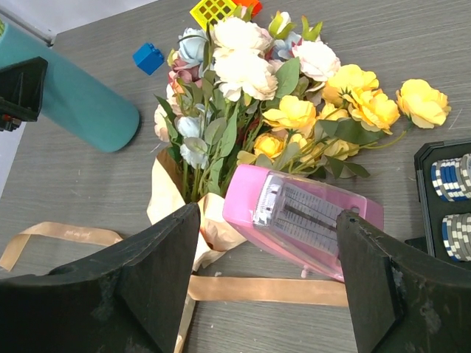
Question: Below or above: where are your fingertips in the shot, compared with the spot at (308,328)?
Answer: Above

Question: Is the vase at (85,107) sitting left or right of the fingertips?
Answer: Left

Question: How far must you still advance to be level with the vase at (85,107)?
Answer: Approx. 11.7 inches

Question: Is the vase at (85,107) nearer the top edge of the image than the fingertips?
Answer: Yes

